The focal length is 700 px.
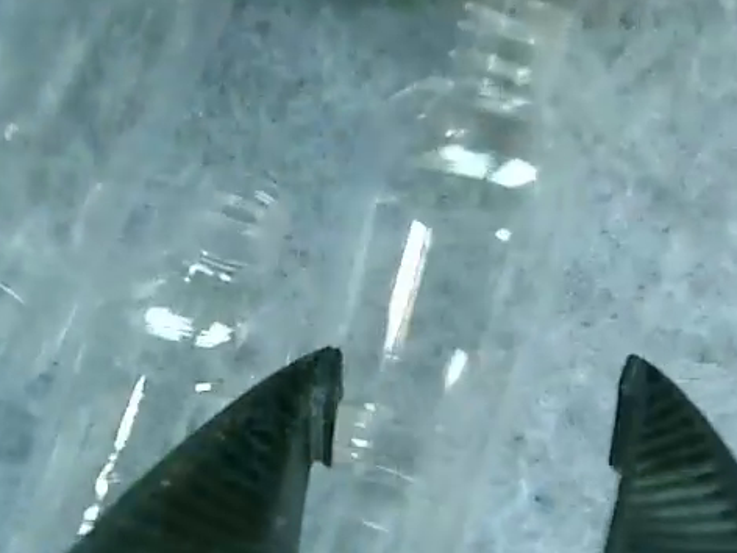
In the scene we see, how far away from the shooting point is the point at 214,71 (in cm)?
14.0

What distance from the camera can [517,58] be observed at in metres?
0.132

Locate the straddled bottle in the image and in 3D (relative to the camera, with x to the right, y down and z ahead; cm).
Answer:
[461,227], at (1.9, -1.0, 14.5)

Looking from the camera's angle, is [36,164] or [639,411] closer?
[639,411]

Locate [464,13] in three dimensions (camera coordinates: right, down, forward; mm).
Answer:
(18, -50, 130)

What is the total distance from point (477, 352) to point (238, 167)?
0.065m

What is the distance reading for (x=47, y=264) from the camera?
0.156 meters

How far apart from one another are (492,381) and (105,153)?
0.313ft

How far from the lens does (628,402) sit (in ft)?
0.356

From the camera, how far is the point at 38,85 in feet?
0.466

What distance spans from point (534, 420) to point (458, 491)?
2.6 centimetres

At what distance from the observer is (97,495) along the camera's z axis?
0.582ft

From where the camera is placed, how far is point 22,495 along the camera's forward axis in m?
0.179

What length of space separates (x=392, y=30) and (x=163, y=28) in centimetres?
4.5

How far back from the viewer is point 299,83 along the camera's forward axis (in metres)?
0.139

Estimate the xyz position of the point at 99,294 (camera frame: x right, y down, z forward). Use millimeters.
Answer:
(-59, 4, 158)
